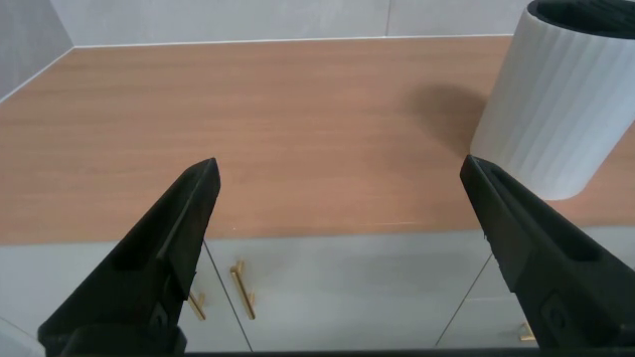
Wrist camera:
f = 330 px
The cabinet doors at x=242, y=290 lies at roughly 46.5cm from the camera.
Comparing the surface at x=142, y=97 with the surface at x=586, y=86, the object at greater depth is the surface at x=142, y=97.
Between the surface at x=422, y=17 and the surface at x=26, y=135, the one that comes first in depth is the surface at x=26, y=135.
